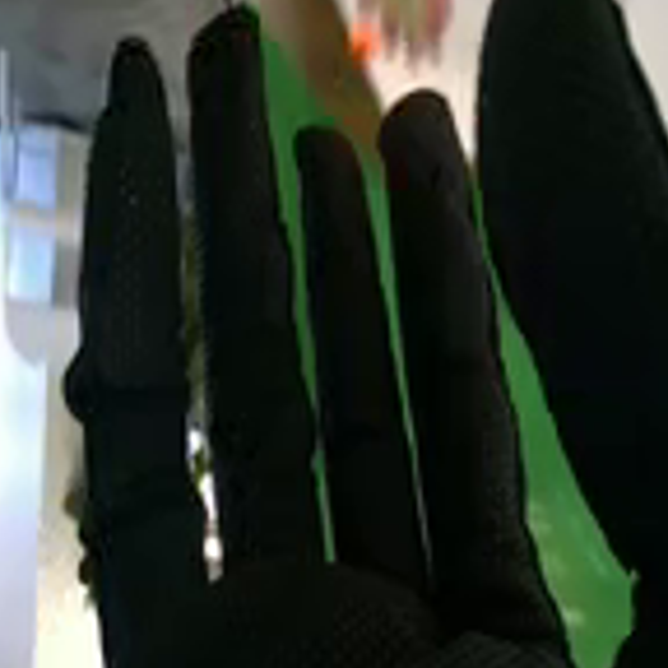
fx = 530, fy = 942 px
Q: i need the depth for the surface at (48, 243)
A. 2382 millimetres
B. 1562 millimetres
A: A
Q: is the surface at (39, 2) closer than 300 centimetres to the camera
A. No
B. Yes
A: B
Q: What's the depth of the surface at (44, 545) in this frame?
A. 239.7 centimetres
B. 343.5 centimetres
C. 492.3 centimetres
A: A
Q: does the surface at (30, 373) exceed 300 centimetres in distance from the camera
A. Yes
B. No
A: B
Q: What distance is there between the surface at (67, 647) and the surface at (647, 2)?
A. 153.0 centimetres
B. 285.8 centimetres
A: B
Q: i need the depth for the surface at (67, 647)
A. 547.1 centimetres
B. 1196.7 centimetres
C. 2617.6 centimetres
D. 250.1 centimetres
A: D
